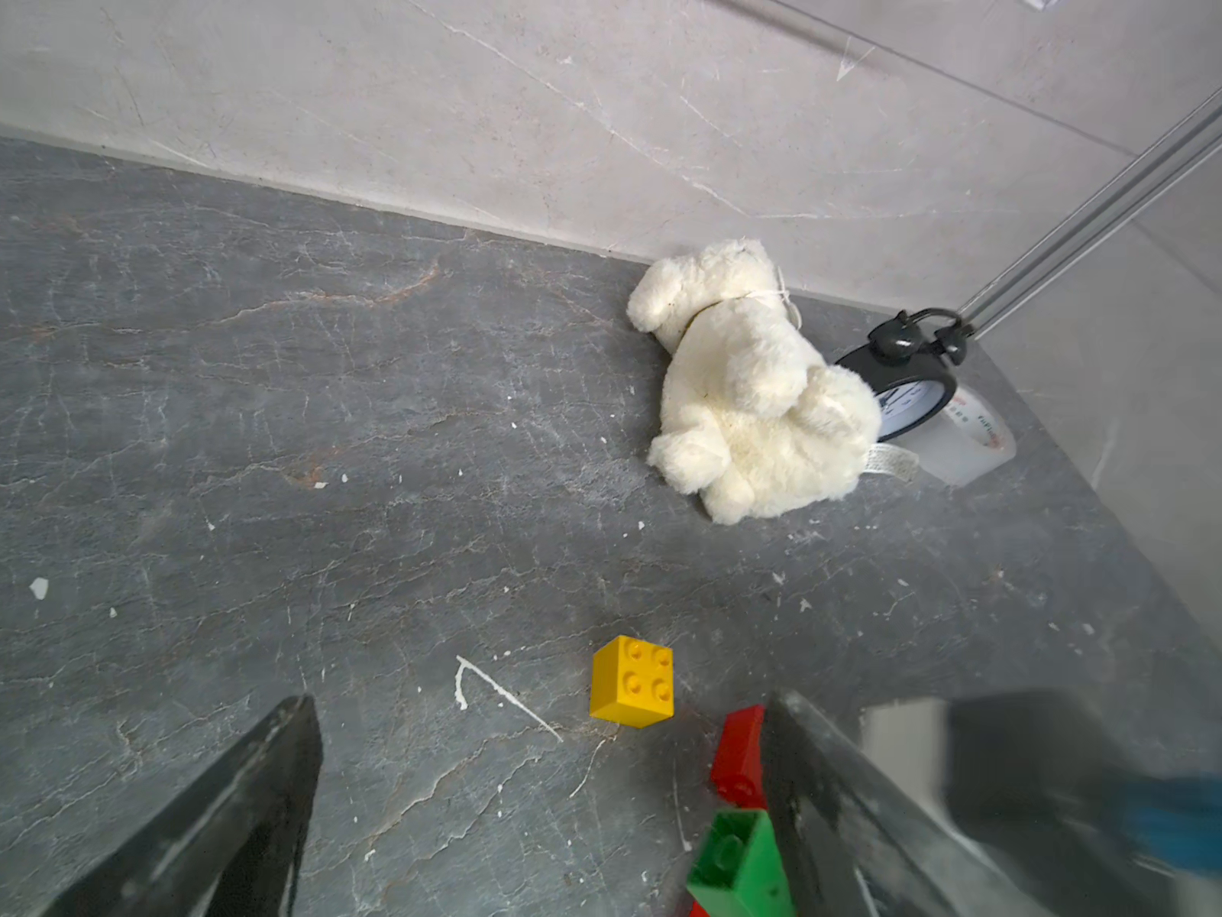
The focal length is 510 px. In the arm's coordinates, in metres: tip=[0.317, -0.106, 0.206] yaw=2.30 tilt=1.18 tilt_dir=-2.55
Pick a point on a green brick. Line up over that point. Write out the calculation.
Green brick: pixel (735, 880)
Where the gripper would land: (412, 823)
Gap right in the picture: about 0.108 m
Gap up in the picture: about -0.020 m
Picture right, in the arm's axes = (cos(yaw), sin(yaw)) = (cos(2.30), sin(2.30)) = (-0.666, 0.746)
Picture up, in the arm's axes = (-sin(yaw), cos(yaw)) = (-0.746, -0.666)
Move = gap right * picture right + gap up * picture up = 0.108 * (-0.666, 0.746) + (-0.020) * (-0.746, -0.666) = (-0.057, 0.094) m
Goal = tip + move = (0.317, -0.106) + (-0.057, 0.094) = (0.260, -0.012) m
Distance to move = sqrt((-0.057)^2 + 0.094^2) = 0.110 m
Lined up already (within 0.02 m)? 0.110 >= 0.02, so no
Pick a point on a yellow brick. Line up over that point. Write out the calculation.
Yellow brick: pixel (628, 666)
Where the gripper would land: (412, 823)
Gap right in the picture: about 0.098 m
Gap up in the picture: about 0.064 m
Picture right, in the arm's axes = (cos(yaw), sin(yaw)) = (cos(2.30), sin(2.30)) = (-0.666, 0.746)
Picture up, in the arm's axes = (-sin(yaw), cos(yaw)) = (-0.746, -0.666)
Move = gap right * picture right + gap up * picture up = 0.098 * (-0.666, 0.746) + 0.064 * (-0.746, -0.666) = (-0.113, 0.030) m
Goal = tip + move = (0.317, -0.106) + (-0.113, 0.030) = (0.204, -0.076) m
Distance to move = sqrt((-0.113)^2 + 0.030^2) = 0.117 m
Lined up already (within 0.02 m)? 0.117 >= 0.02, so no
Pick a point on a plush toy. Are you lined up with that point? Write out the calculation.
Plush toy: pixel (766, 437)
Where the gripper would land: (412, 823)
Gap right in the picture: about 0.208 m
Gap up in the picture: about 0.211 m
Picture right, in the arm's axes = (cos(yaw), sin(yaw)) = (cos(2.30), sin(2.30)) = (-0.666, 0.746)
Picture up, in the arm's axes = (-sin(yaw), cos(yaw)) = (-0.746, -0.666)
Move = gap right * picture right + gap up * picture up = 0.208 * (-0.666, 0.746) + 0.211 * (-0.746, -0.666) = (-0.296, 0.015) m
Goal = tip + move = (0.317, -0.106) + (-0.296, 0.015) = (0.021, -0.091) m
Distance to move = sqrt((-0.296)^2 + 0.015^2) = 0.296 m
Lined up (within 0.02 m)? 0.296 >= 0.02, so no
